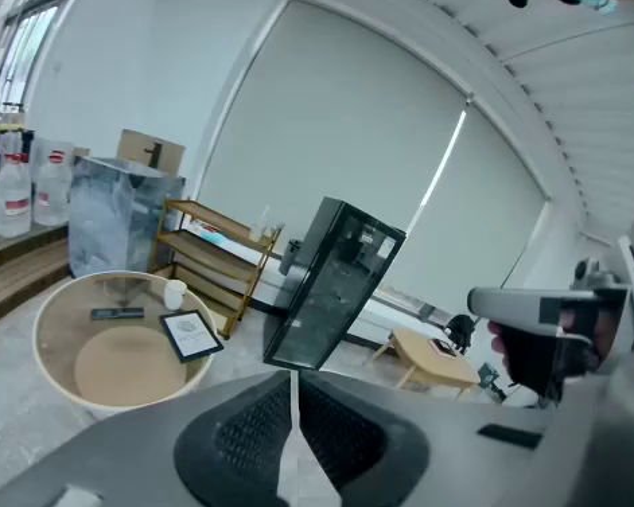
- Depth reading at the point at [435, 159]?
- 1.58 m
- Estimate depth: the point at [391, 269].
- 1.85 m
- Can you see whether the point at [432, 378] or the point at [198, 230] is farther from the camera?
- The point at [198, 230]
